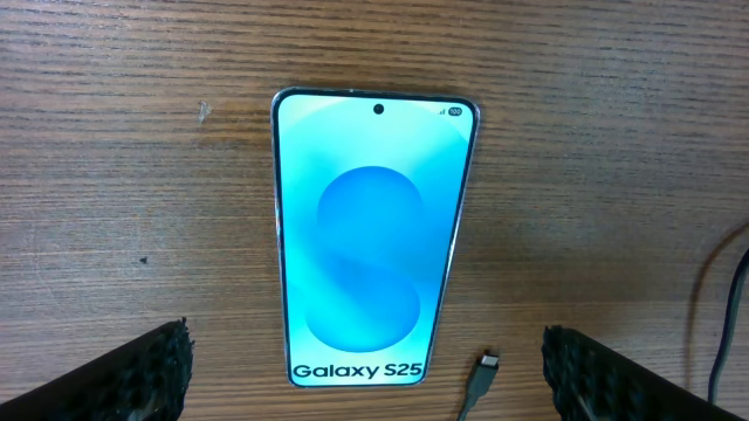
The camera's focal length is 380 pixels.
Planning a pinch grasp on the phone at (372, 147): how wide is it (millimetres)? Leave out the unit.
70
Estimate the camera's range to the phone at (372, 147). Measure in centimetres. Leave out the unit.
13.3
